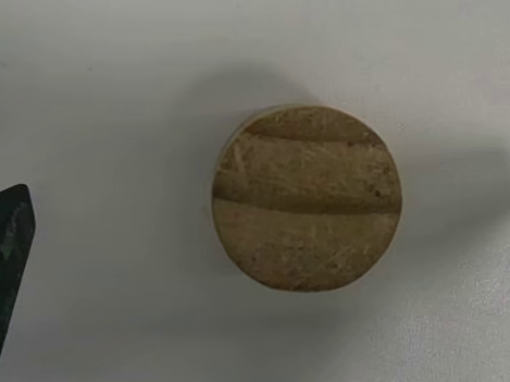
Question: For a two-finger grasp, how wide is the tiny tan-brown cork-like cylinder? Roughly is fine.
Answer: 3 centimeters

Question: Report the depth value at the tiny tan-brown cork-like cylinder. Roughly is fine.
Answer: 12 centimeters

